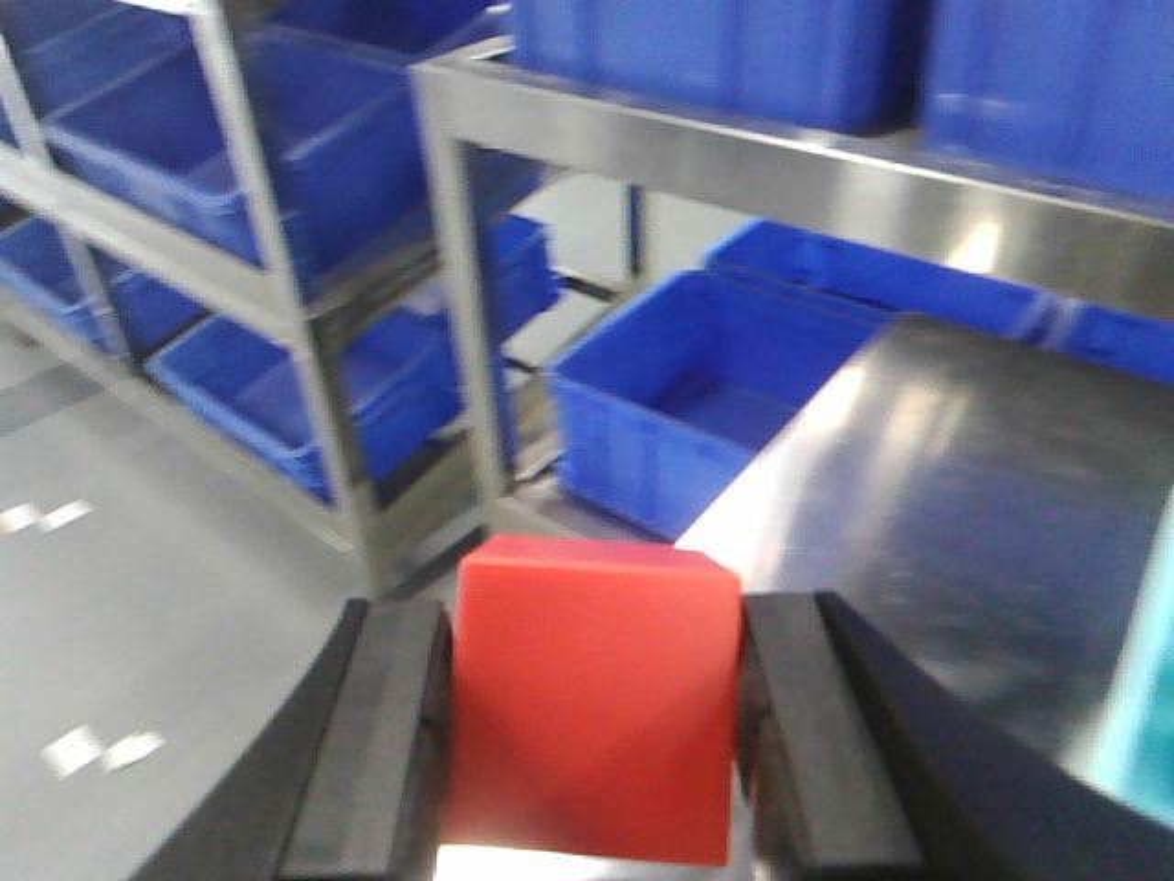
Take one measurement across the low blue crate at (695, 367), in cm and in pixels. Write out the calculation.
Physical span ~ 36.0 cm
Edge pixels: (574, 493), (768, 292)
Span in pixels = sqrt((768 - 574)**2 + (493 - 292)**2) = 279 px
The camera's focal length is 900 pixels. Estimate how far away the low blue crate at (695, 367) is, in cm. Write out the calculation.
Distance = focal length * physical span / span in pixels = 900 * 36.0 / 279 = 116.1 cm
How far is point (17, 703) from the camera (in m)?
1.31
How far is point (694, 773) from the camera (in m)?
0.11
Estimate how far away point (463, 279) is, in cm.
91.2
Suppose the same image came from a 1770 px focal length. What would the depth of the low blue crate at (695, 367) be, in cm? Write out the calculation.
Distance = focal length * physical span / span in pixels = 1770 * 36.0 / 279 = 228.4 cm
